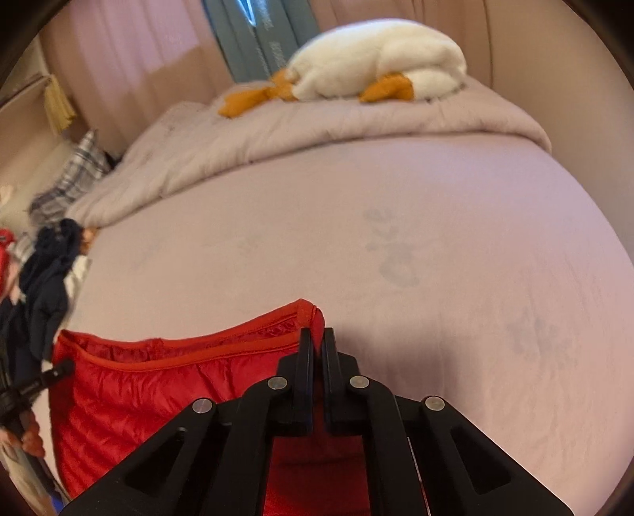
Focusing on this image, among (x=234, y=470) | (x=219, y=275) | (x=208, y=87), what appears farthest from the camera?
(x=208, y=87)

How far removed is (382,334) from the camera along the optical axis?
22.9 centimetres

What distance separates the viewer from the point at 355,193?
36.4 cm

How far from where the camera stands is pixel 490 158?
1.139 feet

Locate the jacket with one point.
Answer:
[131,397]

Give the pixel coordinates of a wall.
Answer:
[594,79]

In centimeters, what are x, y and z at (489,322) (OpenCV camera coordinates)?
(17.9, 5.1, 20.2)

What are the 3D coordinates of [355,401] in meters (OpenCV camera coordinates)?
(0.013, 0.041, 0.069)

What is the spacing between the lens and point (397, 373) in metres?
0.20

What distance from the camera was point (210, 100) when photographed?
954mm

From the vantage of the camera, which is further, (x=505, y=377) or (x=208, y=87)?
(x=208, y=87)

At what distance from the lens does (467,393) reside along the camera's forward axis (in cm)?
17.1

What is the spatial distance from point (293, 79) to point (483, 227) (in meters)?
0.63

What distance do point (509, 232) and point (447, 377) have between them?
21.6 centimetres

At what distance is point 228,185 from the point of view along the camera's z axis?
485 millimetres

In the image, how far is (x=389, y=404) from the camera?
0.06 m

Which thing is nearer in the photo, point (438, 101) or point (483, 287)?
point (483, 287)

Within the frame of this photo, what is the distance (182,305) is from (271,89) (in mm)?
785

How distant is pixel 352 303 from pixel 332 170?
27.3 centimetres
